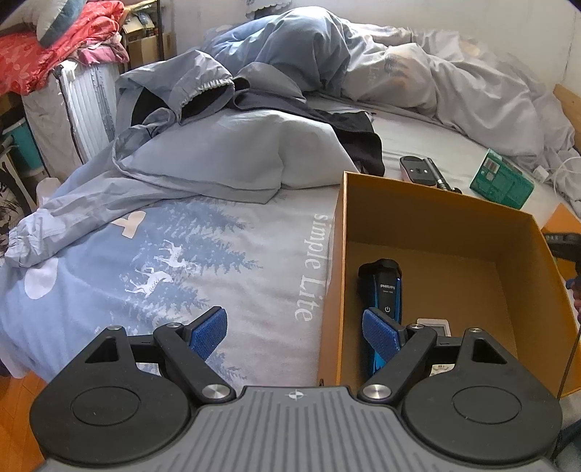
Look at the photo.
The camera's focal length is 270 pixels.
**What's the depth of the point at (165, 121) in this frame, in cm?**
43.1 centimetres

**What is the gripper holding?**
Nothing clearly visible

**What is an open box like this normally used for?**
It is used for storing or carrying things.

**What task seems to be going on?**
Packing or unpacking a box

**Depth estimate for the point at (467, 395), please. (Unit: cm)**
5.2 centimetres

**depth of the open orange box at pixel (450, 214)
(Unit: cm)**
31.4 centimetres

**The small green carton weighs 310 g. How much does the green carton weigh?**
310 g

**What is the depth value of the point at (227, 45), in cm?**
79.0 centimetres

